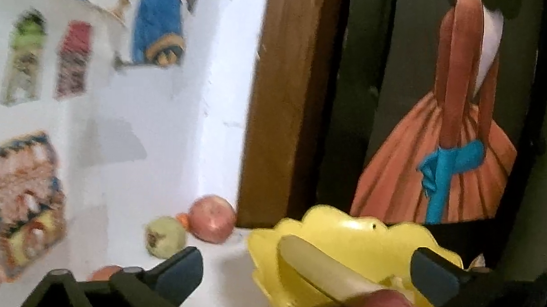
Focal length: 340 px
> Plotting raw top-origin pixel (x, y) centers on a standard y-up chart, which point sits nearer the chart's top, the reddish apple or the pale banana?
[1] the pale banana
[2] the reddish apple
1
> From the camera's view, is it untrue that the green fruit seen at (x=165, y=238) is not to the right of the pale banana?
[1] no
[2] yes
1
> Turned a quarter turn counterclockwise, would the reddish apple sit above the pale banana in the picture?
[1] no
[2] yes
1
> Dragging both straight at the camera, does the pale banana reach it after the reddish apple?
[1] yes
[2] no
2
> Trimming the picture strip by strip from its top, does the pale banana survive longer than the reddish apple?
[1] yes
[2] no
1
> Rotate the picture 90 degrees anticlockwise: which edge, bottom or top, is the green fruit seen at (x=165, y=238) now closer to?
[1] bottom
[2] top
1
